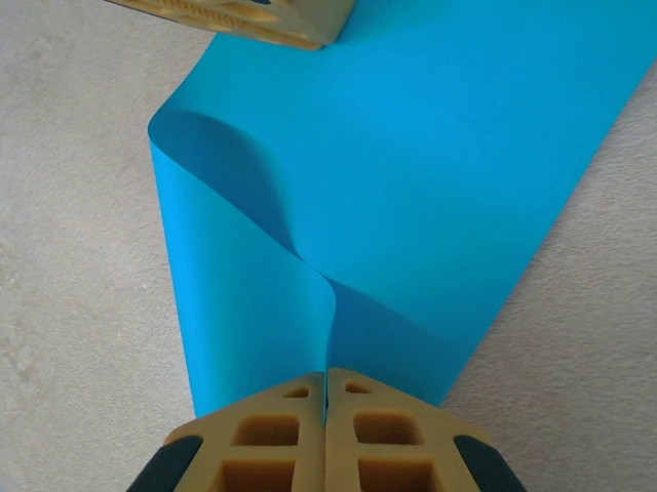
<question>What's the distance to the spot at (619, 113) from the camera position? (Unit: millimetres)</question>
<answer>Maybe 77 mm.</answer>
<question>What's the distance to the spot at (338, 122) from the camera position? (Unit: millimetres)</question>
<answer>Maybe 95 mm.</answer>
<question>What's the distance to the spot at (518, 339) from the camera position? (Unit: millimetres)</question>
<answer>Maybe 83 mm.</answer>
